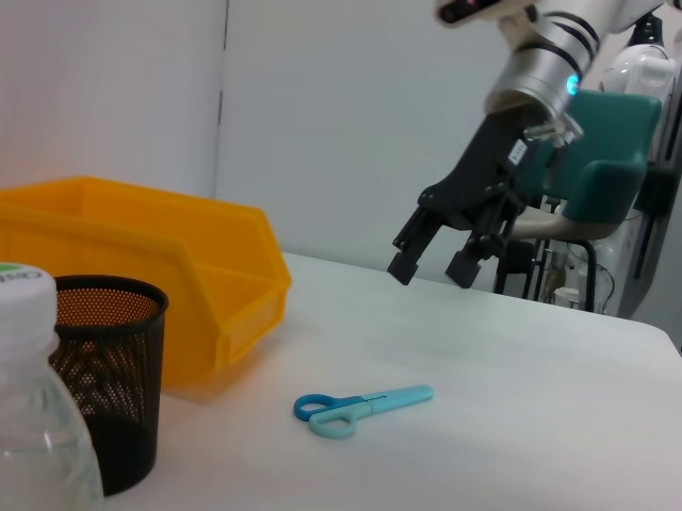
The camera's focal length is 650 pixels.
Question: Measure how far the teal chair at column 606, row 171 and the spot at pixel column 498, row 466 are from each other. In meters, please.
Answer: 1.008 metres

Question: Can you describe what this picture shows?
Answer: A robot arm with a black gripper hovers over a white table with blue scissors, a yellow bin, a black mesh cup and a clear bottle with a white cap, with a teal chair in the background.

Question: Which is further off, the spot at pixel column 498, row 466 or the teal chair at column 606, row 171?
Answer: the teal chair at column 606, row 171

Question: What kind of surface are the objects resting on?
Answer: A white tabletop

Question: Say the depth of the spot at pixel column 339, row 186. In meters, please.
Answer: 0.858 metres

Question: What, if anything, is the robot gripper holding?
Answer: The gripper is open and isn't holding anything.

